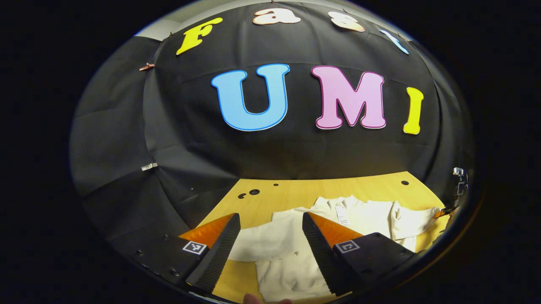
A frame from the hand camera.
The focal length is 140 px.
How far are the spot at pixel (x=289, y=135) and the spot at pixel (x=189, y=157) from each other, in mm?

564 millimeters

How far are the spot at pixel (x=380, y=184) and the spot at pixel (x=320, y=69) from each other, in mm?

689 millimeters

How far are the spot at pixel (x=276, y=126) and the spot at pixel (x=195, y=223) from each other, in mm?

826 millimeters

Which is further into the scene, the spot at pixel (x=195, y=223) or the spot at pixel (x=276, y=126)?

The spot at pixel (x=195, y=223)

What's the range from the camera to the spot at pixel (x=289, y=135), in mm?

572 millimeters

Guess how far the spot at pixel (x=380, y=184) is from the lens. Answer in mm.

521 millimeters

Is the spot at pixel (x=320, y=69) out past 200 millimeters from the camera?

Yes

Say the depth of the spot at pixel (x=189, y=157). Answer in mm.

681 millimeters

